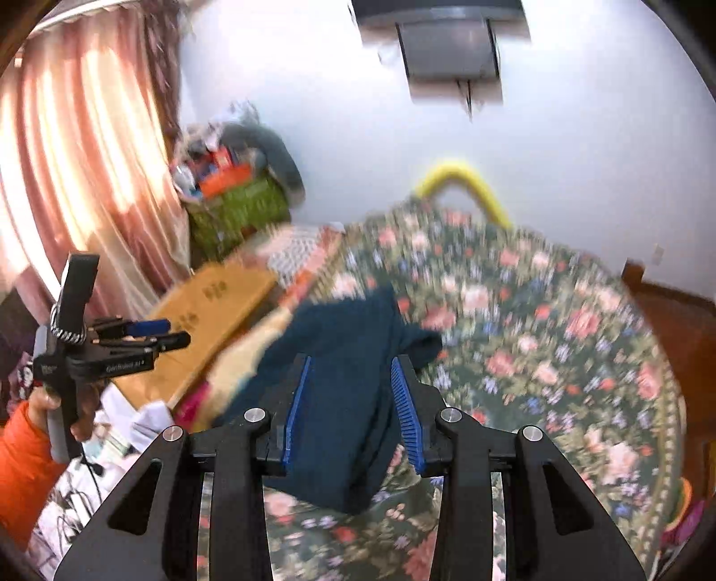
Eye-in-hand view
From where this photo was taken, how far away is the spot at pixel (x=328, y=145) in inches?

51.6 inches

Which of the spot at pixel (x=133, y=366) and the spot at pixel (x=408, y=267) is the camera farther from?

the spot at pixel (x=408, y=267)

What distance is there between the spot at pixel (x=328, y=145) and the spot at pixel (x=588, y=313) in inches?

54.5 inches

how far away is the spot at pixel (x=297, y=325) from the spot at pixel (x=345, y=444)
(Unit: inches)

9.0 inches

